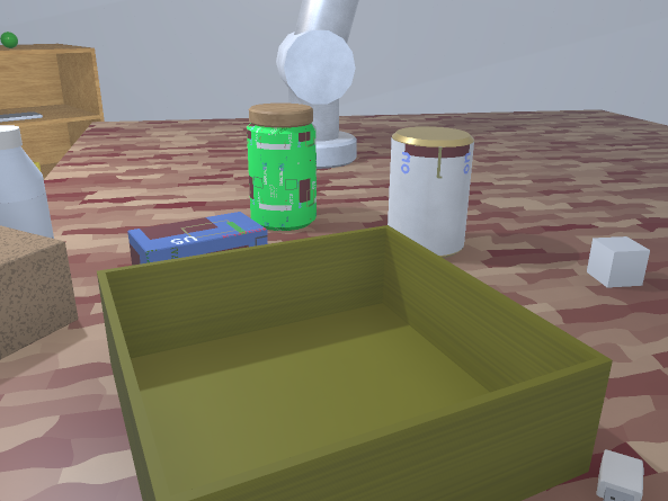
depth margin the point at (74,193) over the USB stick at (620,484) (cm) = 45.6
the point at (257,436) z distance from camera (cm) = 30.8
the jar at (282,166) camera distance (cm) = 57.4
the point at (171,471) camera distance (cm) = 28.4
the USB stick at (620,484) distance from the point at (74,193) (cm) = 66.4
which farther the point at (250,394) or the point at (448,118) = point at (448,118)
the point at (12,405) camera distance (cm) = 33.5
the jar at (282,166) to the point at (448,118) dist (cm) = 79.2
